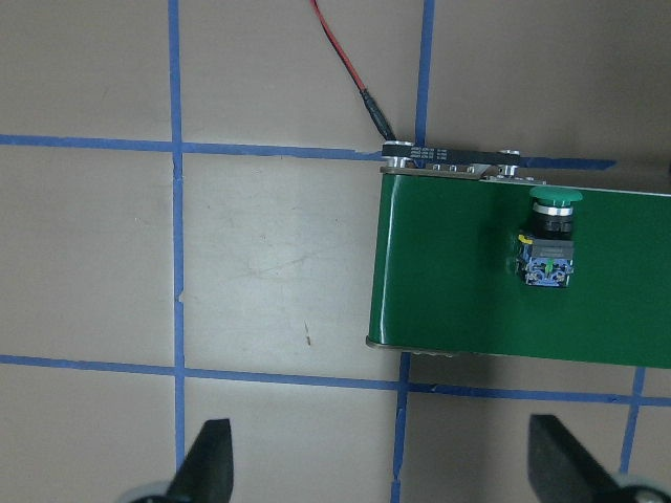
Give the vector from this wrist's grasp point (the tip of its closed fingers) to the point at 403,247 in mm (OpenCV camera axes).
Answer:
(43, -62, 256)

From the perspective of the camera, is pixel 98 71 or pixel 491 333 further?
pixel 98 71

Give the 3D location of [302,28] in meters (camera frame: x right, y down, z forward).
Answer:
(-0.034, -0.211, 0.456)

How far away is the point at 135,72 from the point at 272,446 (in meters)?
0.41

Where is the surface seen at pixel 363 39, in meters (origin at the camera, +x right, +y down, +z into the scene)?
(0.023, -0.201, 0.455)

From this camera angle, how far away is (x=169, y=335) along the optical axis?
0.52 metres

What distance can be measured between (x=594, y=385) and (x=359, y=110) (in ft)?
1.21

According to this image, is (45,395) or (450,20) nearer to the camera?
(450,20)

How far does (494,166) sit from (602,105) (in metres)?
0.13

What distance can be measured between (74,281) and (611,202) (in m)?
0.52

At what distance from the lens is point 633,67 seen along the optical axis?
17.62 inches

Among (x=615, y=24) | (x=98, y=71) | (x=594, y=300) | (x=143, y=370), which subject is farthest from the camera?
(x=143, y=370)

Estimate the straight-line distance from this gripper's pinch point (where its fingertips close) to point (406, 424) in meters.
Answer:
0.39

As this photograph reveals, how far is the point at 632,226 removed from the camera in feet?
1.33

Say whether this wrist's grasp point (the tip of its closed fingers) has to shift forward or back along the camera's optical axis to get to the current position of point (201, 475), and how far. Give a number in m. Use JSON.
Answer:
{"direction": "back", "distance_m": 0.043}

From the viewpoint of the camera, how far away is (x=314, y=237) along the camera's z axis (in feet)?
1.61

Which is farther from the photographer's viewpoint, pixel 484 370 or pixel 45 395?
pixel 45 395

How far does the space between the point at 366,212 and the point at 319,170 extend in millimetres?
62

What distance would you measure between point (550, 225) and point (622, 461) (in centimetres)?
31.1

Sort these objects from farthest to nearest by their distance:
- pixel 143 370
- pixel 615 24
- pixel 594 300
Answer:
1. pixel 143 370
2. pixel 615 24
3. pixel 594 300

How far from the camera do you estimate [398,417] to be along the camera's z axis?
520 mm

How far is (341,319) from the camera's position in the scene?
0.51m

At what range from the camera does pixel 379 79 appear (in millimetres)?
461

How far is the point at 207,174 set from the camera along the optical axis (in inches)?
19.12

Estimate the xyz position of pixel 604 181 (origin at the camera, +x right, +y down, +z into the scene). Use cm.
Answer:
(25.5, -6.9, 46.6)

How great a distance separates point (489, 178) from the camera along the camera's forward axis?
402 mm

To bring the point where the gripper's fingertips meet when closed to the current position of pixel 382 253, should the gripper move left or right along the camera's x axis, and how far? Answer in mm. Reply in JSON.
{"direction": "right", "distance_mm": 25}
